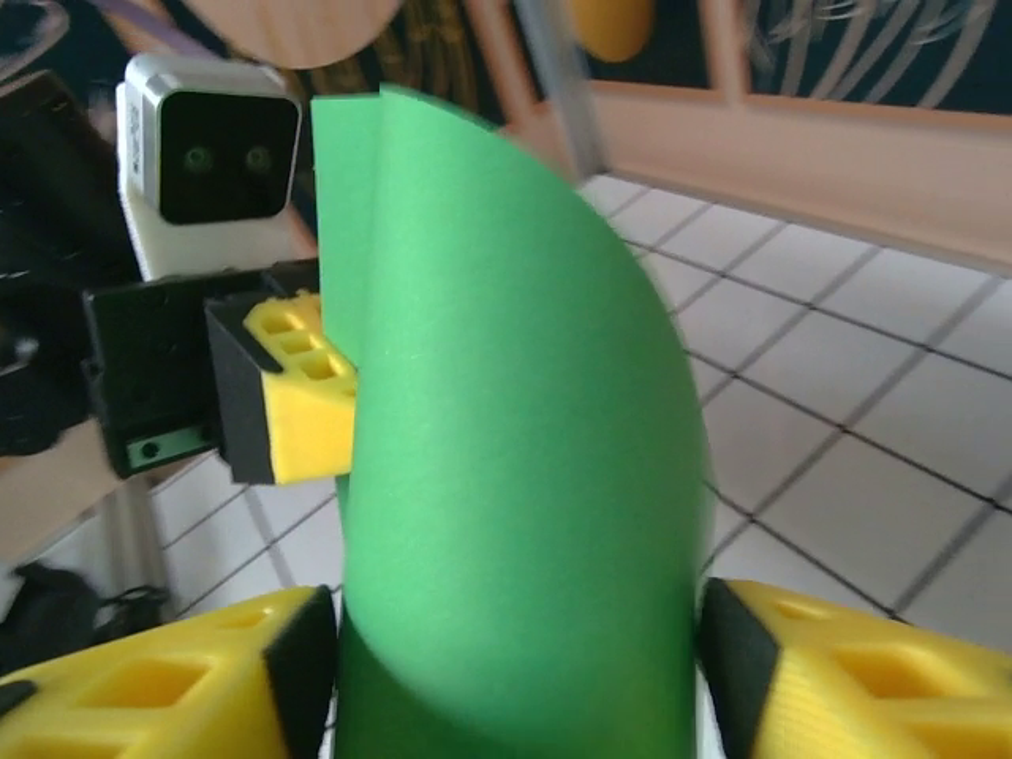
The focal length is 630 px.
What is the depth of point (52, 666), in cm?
6.8
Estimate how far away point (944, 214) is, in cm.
54.0
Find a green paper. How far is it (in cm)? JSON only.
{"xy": [522, 506], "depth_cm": 7.7}
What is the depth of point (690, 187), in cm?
75.9
